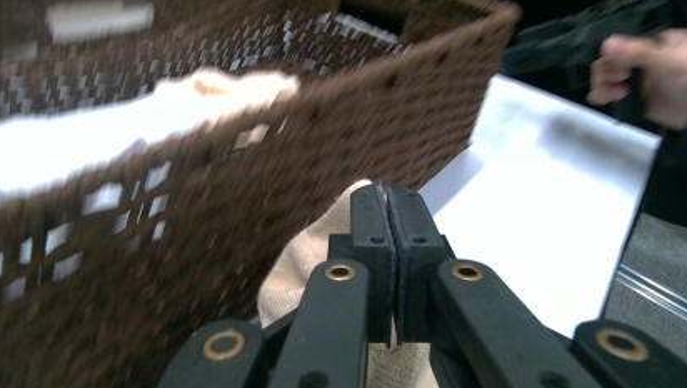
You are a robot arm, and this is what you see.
Prompt: How far are the basket wall located at [200, 203] and the spot at [376, 243] from each other (inches)? Round it.
Response: around 3 inches

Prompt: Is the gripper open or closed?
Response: The gripper is closed, with its two jaws pressed together.

Prompt: The spot at [402, 297] is it farther from camera than the basket wall located at [200, 203]?
Response: no

Prompt: Camera-to-spot at [376, 243] range (inches)? Round it.
Response: around 3 inches

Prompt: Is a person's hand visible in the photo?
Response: Yes, part of a hand can be seen at the upper right.

Prompt: Which one is farther, camera-wise: the spot at [90, 207] or the spot at [474, 135]?
Response: the spot at [474, 135]

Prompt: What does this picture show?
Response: A black gripper is next to a brown woven basket with pale fabric inside it, with a beige cloth at the gripper's jaws, a white surface behind and a hand holding a dark object at the upper right.

